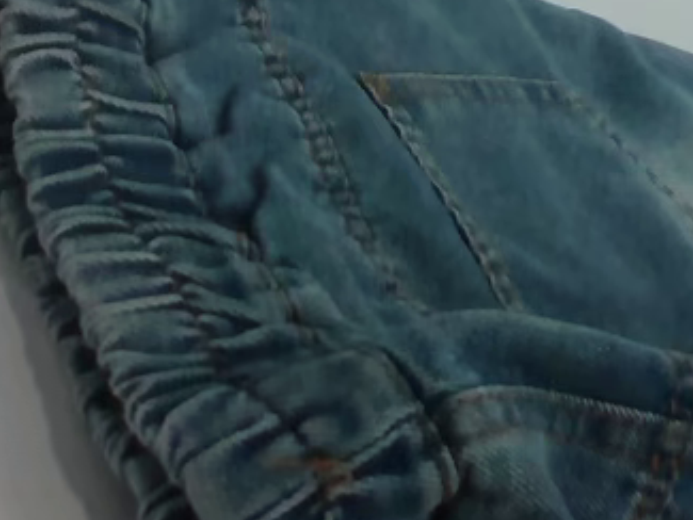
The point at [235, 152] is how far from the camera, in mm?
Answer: ~354 millimetres
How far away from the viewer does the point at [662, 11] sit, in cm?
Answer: ~62.1 centimetres
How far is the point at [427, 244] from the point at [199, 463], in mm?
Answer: ~128 millimetres
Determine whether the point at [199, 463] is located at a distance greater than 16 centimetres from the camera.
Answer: yes
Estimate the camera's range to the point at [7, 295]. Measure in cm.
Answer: ~30.7 centimetres
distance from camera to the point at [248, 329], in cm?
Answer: ~30.1 centimetres
